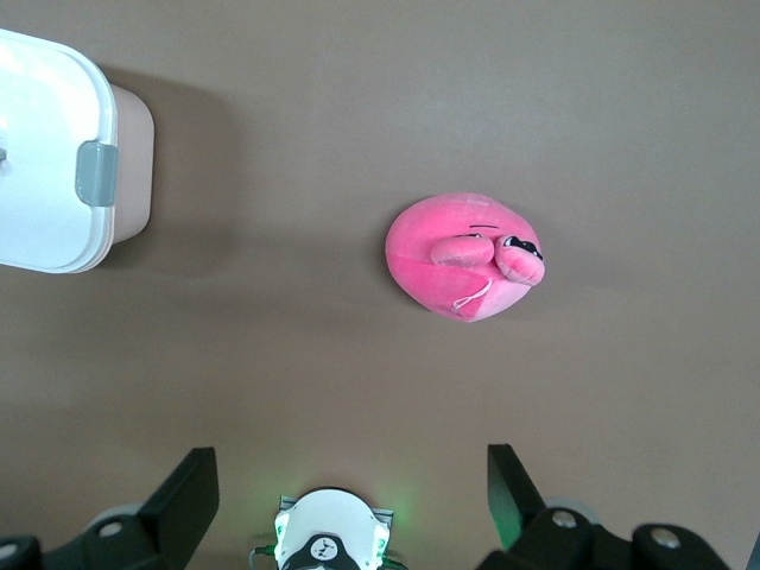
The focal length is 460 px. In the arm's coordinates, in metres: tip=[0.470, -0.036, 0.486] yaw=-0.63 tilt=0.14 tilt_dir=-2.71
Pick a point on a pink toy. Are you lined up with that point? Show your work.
Pink toy: at (463, 254)
Going straight down, the gripper lands at: (393, 258)
Error right in the image ~ 0.072 m
Error up in the image ~ 0.022 m
Image right, in the arm's axes = (cos(yaw), sin(yaw)) = (cos(-0.63), sin(-0.63)) = (0.808, -0.589)
Image up, in the arm's axes = (-sin(yaw), cos(yaw)) = (0.589, 0.808)
Move = error right * image right + error up * image up = 0.072 * (0.808, -0.589) + 0.022 * (0.589, 0.808) = (0.071, -0.025) m
Target = tip + move = (0.470, -0.036) + (0.071, -0.025) = (0.541, -0.061) m
Distance to move = sqrt(0.071**2 + (-0.025)**2) = 0.075 m
Lined up (within 0.02 m)? 0.075 >= 0.02, so no
